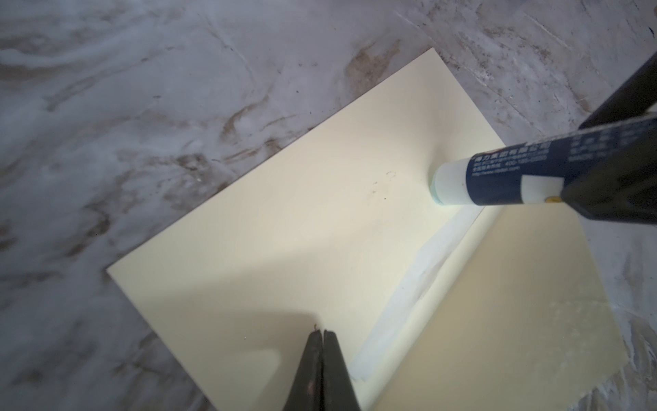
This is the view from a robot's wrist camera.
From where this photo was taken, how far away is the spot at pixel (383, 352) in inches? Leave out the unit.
4.3
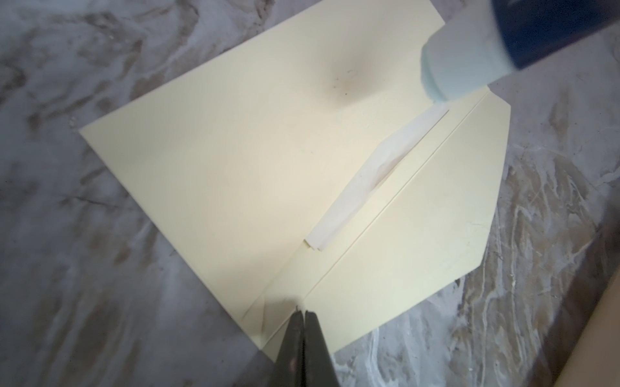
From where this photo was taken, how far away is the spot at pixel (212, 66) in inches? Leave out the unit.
4.1
